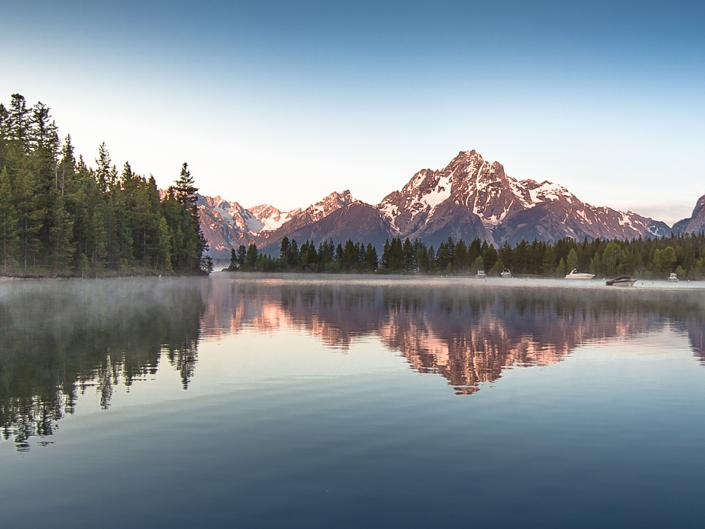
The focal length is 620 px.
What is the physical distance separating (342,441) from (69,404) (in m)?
10.2

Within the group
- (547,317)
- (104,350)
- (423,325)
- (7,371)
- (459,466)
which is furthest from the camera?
(547,317)

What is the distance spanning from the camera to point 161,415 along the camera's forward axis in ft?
66.5

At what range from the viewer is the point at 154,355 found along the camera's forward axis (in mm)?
33586

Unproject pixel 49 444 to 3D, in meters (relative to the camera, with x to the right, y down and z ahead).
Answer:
(-8.29, 4.92, 16.48)

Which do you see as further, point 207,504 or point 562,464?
point 562,464

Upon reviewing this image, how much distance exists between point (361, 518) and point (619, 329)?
155 feet

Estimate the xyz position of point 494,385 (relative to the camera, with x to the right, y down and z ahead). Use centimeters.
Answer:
(611, 522, 2739)

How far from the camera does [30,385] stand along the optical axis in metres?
24.0

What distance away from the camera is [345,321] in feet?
192

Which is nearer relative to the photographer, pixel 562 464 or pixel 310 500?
pixel 310 500

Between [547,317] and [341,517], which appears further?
[547,317]

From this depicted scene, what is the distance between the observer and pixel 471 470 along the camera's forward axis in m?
15.5

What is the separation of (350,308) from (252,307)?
11.9 metres

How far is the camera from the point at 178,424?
19066 mm

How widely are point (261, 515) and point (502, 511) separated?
16.1 ft

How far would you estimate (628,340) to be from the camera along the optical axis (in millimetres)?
46100

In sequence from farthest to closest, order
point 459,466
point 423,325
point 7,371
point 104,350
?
point 423,325 → point 104,350 → point 7,371 → point 459,466

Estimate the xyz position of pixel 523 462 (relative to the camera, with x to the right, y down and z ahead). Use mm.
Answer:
(4372, 5081, 16356)

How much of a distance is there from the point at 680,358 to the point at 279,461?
2963 cm

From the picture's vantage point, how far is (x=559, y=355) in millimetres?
37443

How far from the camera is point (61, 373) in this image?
1062 inches

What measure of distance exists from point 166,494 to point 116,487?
125 centimetres
